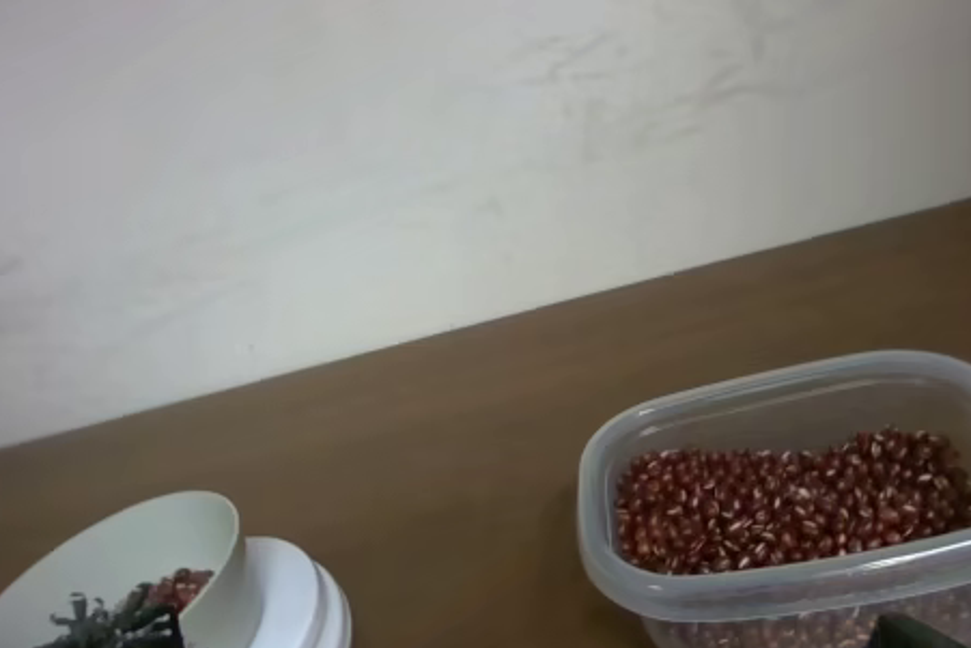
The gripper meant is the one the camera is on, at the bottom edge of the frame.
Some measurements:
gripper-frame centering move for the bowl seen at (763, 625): right 7.8 cm, down 10.0 cm
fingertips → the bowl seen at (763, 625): 16.8 cm
